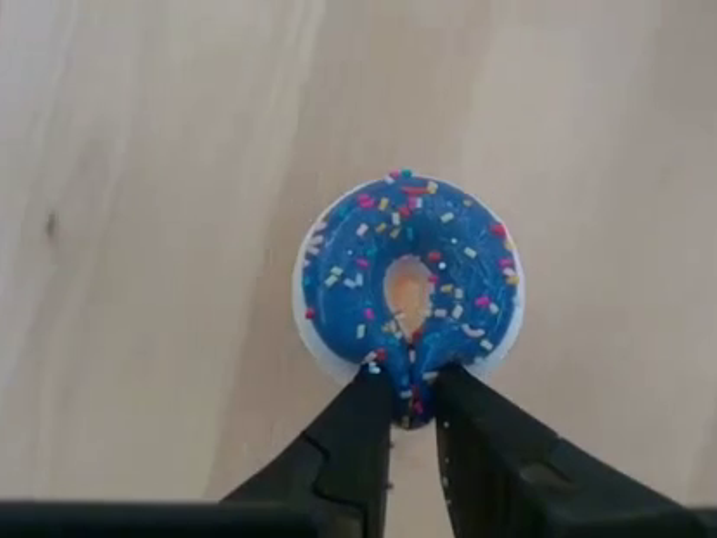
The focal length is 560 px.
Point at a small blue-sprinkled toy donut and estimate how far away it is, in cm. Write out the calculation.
Location: (409, 217)
Opposite edges: (330, 368), (489, 209)
Size in pixels = sqrt((489 - 330)^2 + (368 - 209)^2) = 225 px
Physical size ≈ 4.3 cm
Depth = focal length * physical size / size in pixels = 560 * 4.3 / 225 = 10.7 cm
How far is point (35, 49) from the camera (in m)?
0.16
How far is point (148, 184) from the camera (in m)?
0.16
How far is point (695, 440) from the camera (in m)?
0.17
